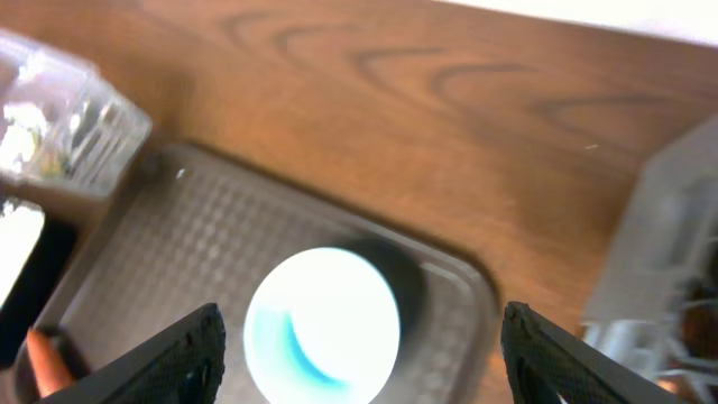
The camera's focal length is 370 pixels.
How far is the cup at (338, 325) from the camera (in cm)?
30.6
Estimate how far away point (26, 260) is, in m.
0.380
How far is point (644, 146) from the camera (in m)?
0.307
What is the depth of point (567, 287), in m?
0.288
